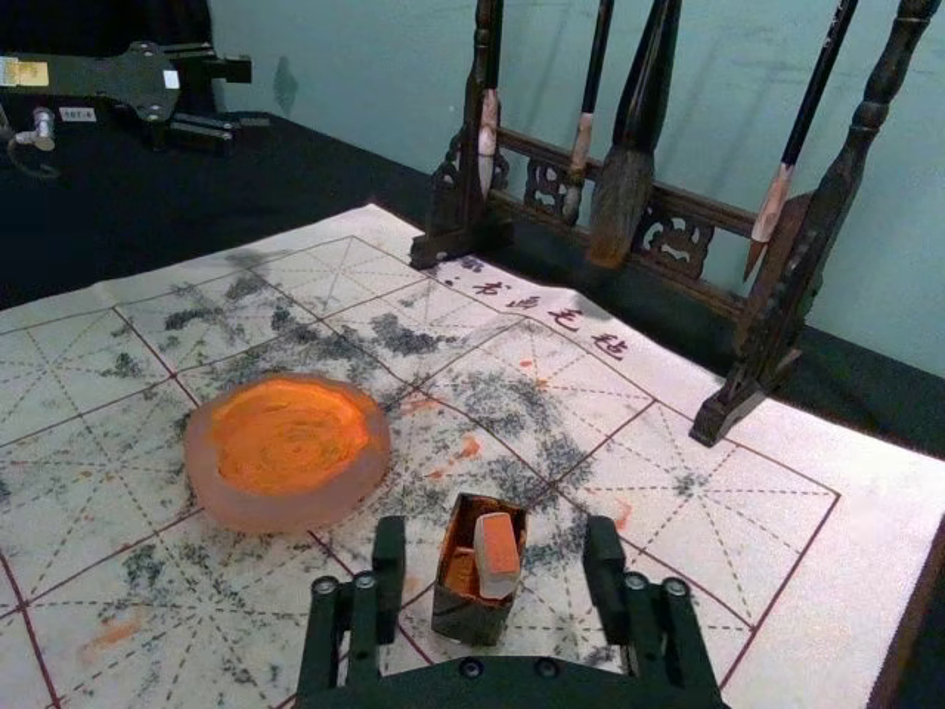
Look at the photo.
Planning a pinch grasp on the small orange-ended block: how wide is it?
14 millimetres
What is the distance between the camera and the small orange-ended block?
171 millimetres
Looking at this picture, how long is the small orange-ended block?
25 millimetres
